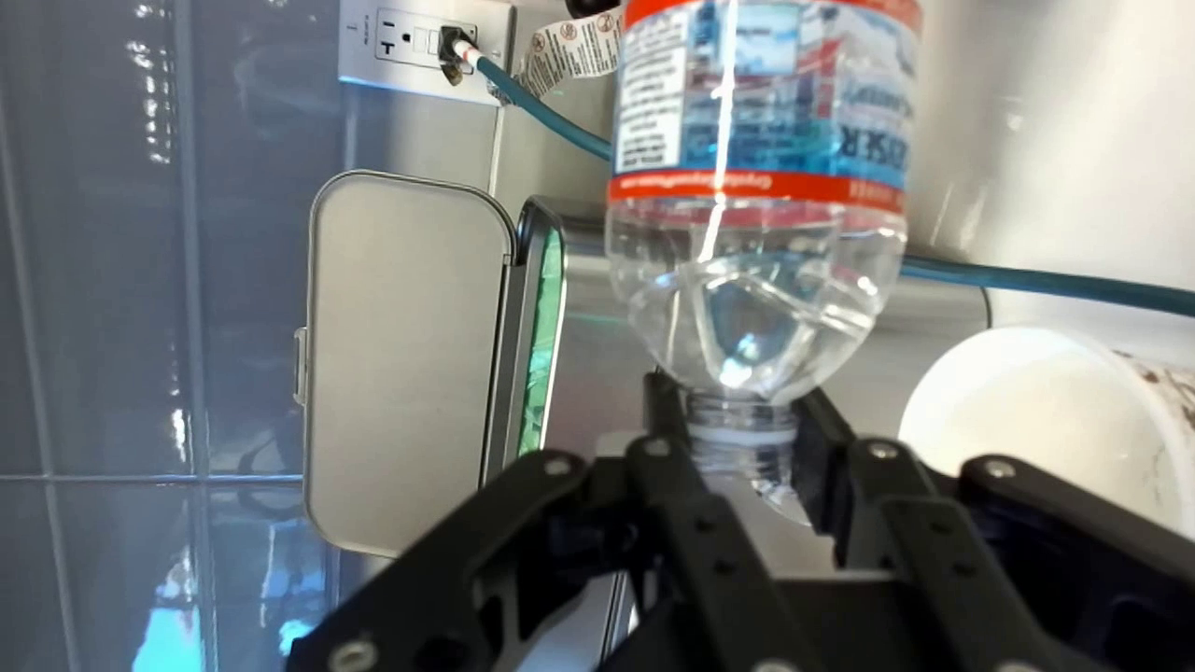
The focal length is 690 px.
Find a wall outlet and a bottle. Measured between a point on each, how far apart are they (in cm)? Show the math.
Wall outlet: at (404, 38), depth ≈ 45.7 cm
Bottle: at (766, 118), depth ≈ 13.2 cm
Difference in the image plane ≈ 22.7 cm
Depth difference = 45.7 − 13.2 = 32.5 cm
Straight-line distance = √(difference in the image plane² + depth difference²) = √(22.7² + 32.5²) = 39.6 cm
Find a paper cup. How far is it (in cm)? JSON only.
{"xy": [1031, 395], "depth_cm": 17.9}
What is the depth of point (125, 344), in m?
0.496
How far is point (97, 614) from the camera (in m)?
0.575
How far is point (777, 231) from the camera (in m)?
0.138
